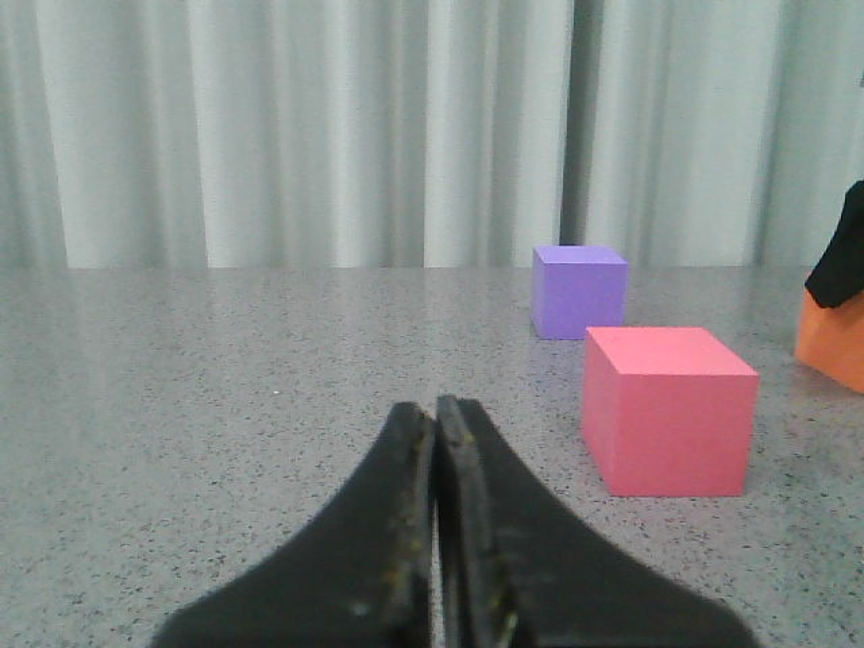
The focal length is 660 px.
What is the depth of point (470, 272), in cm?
69.0
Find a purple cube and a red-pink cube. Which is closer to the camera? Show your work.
Purple cube: at (577, 280), depth ≈ 48.1 cm
Red-pink cube: at (667, 394), depth ≈ 28.7 cm
Comparison: 28.7 < 48.1
Closer to the camera: red-pink cube
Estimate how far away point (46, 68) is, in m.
0.638
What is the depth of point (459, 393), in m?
0.404
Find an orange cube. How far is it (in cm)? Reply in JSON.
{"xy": [829, 347], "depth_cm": 43.3}
